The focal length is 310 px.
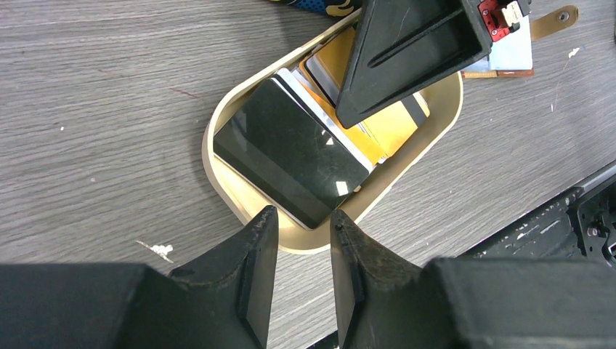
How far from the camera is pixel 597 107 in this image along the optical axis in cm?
40.1

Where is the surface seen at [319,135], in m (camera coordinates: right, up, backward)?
(0.006, 0.024, -0.184)

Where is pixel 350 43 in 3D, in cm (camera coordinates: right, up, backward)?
(2.5, 8.0, -18.8)

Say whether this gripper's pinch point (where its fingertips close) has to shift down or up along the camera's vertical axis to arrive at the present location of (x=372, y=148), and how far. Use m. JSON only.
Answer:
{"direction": "up", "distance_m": 0.035}

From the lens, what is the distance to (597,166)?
1.293 ft

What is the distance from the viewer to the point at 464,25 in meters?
0.14

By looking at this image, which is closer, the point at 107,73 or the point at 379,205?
the point at 107,73

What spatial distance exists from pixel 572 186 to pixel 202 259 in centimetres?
45.0

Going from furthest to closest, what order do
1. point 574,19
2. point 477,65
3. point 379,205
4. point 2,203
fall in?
point 574,19 → point 477,65 → point 379,205 → point 2,203

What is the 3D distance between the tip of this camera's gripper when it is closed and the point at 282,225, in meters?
0.04

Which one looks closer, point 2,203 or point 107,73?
point 2,203

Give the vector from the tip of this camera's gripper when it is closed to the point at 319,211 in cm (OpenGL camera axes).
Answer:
(1.0, -0.4, -4.6)

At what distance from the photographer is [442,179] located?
0.28 metres

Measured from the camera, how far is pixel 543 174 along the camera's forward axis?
1.128 feet

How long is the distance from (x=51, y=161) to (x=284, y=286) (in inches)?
5.92

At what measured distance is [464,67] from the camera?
0.15m

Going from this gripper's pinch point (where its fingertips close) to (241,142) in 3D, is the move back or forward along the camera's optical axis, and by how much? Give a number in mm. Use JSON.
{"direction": "forward", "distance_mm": 25}

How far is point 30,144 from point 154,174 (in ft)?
0.19

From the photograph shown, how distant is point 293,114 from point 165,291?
0.15 meters

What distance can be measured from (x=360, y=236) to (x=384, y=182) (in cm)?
10.4

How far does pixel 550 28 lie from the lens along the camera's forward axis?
32.3 centimetres

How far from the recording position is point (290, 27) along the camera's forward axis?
219 mm

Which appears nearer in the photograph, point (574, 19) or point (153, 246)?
point (153, 246)

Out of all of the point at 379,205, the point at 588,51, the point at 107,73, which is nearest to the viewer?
the point at 107,73

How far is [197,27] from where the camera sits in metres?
0.19

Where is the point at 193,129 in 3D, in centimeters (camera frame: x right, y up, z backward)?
(-6.9, 2.9, -18.9)

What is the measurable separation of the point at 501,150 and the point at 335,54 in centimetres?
22.6
